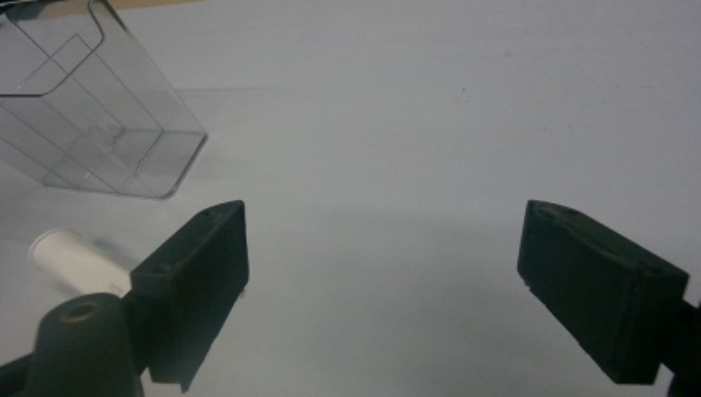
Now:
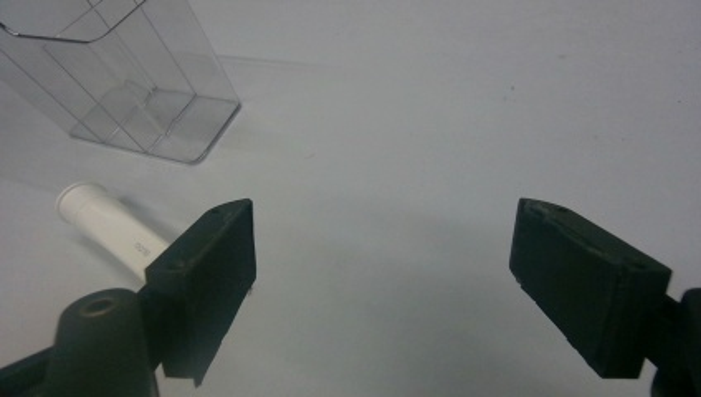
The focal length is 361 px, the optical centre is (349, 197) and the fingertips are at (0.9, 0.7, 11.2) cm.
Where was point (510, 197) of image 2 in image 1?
[488, 195]
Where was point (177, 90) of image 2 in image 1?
[144, 128]
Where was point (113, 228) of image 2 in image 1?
[86, 271]
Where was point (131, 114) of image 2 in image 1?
[99, 158]
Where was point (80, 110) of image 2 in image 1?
[48, 159]
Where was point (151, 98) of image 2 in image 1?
[118, 139]
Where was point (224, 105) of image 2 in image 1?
[190, 137]
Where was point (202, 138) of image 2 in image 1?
[171, 172]
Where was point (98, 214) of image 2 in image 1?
[71, 259]
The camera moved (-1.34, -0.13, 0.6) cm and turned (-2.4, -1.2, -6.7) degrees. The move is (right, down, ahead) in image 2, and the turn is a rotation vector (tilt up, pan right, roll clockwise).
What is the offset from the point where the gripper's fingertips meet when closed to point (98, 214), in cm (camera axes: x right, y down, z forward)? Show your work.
Match in image 1: (71, 259)
Lens distortion: small
With the camera's turn undone = (71, 259) rotated by (2.4, 1.2, 6.7) degrees = (80, 211)
Disparity in x = 80 - 98 = -18 px
Pixels from centre = 80 - 349 = -269 px
Depth = (focal length * move right - pixels from centre * move ahead) / disparity = (361 * (-1.34) - (-269) * 0.6) / (-18) = (-483.74 - (-161.4)) / (-18) = -322.34 / (-18) = 17.9 cm
Right of the camera: about -12.6 cm
Down from the camera: about 0.8 cm
From the fingertips = (right, down, depth) - fingertips = (-12.6, 0.8, 17.9) - (0.9, 0.7, 11.2) = (-13.5, 0.1, 6.7) cm
If I closed now, would that point be between the fingertips? no
